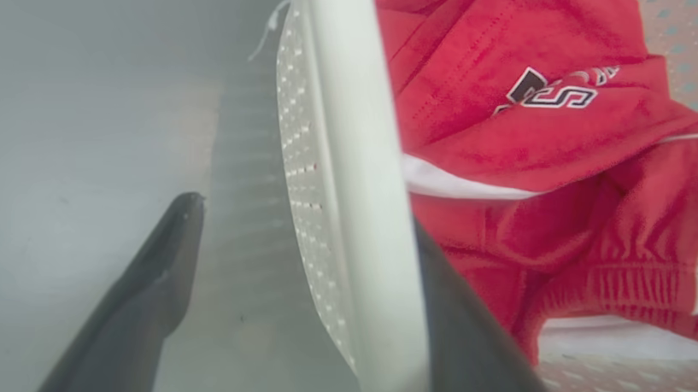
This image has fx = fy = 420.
Find the distance between pixel column 509, row 167 and the camera. (in metres)
0.195 meters
Guess how far pixel column 506, row 61 is from the lens. (in metres)
0.205 meters
Tell me if pixel column 624, row 177 is nearer to the camera than 0.4 meters. (Y/N)
Y
Please report the distance between the lens and pixel column 48, row 254. (in metres)
0.188 meters
